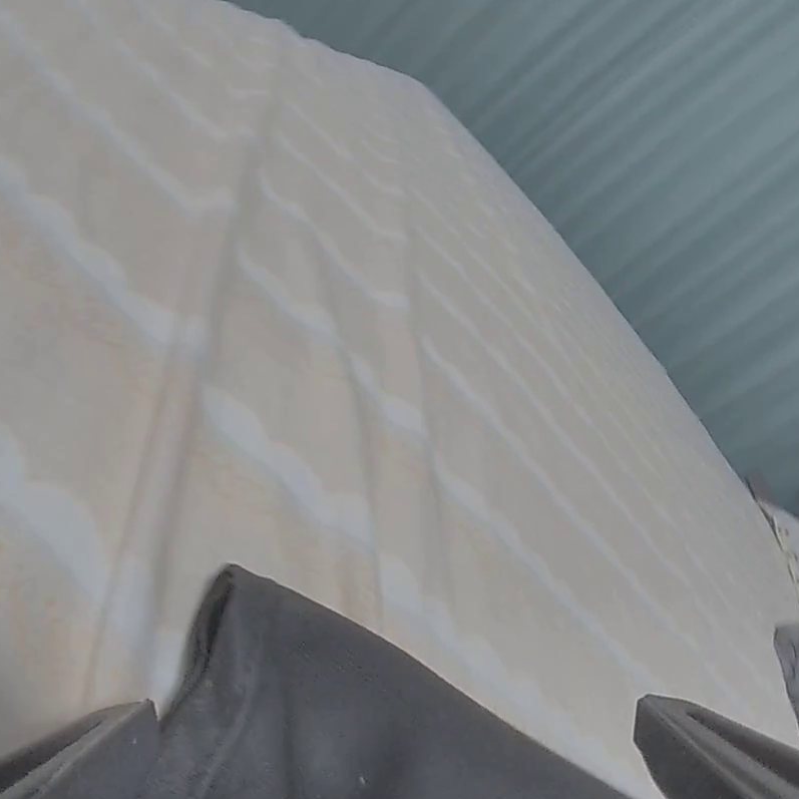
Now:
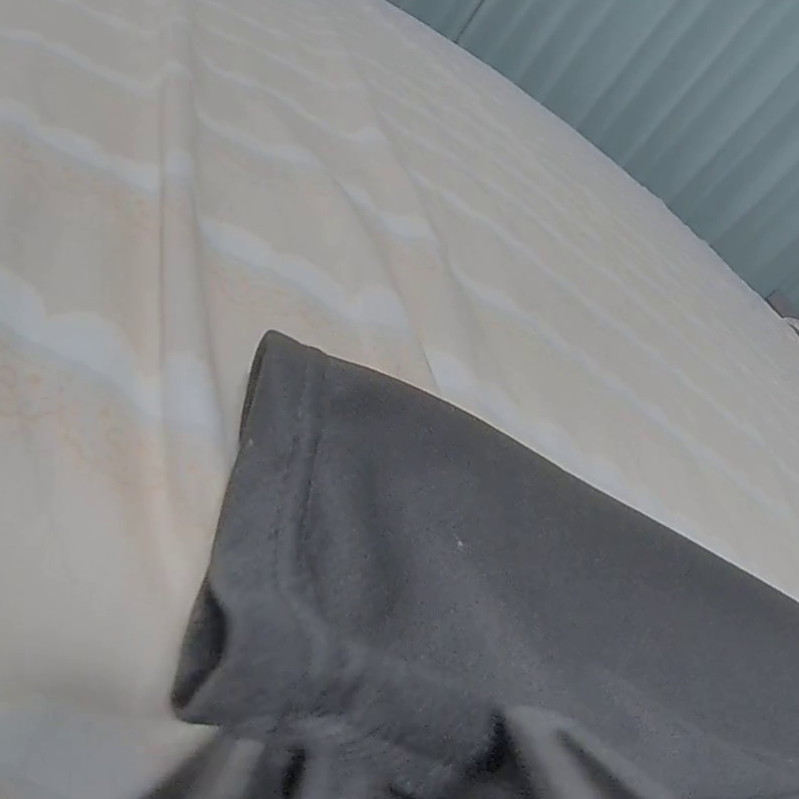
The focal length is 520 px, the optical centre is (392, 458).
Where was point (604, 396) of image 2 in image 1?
[546, 611]
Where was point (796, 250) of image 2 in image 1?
[785, 440]
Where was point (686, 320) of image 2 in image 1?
[655, 516]
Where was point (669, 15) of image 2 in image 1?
[716, 196]
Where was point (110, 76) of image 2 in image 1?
[161, 186]
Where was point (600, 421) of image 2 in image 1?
[534, 640]
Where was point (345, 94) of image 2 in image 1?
[385, 239]
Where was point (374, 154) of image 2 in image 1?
[393, 319]
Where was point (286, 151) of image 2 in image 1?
[306, 310]
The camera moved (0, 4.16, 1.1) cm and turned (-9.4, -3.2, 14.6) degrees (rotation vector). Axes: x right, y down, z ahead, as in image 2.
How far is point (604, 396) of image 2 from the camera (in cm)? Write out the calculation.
Match in image 1: (546, 611)
Lens distortion: too large to triangulate
Estimated depth ≈ 23.8 cm
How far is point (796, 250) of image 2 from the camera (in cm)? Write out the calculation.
Match in image 1: (785, 440)
Lens distortion: too large to triangulate
Estimated depth ≈ 136.5 cm
